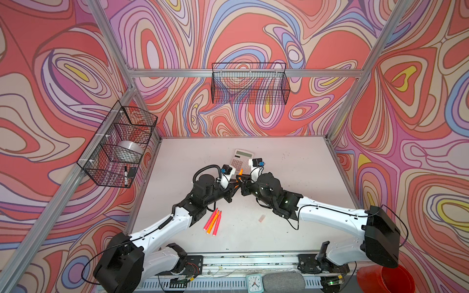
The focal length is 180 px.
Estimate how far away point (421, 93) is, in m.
0.656
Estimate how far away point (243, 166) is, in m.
1.061
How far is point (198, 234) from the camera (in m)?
0.825
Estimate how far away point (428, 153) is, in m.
0.629
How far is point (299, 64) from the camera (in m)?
0.932
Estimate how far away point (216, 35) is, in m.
0.825
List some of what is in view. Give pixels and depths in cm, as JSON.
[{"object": "aluminium base rail", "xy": [228, 272], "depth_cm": 73.5}, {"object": "orange pen in bundle", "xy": [215, 216], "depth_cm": 86.9}, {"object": "silver tape roll", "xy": [127, 151], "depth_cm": 70.9}, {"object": "red bucket", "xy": [399, 278], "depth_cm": 62.4}]
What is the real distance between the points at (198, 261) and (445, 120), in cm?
101.2
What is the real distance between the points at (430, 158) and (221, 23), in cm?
96.2
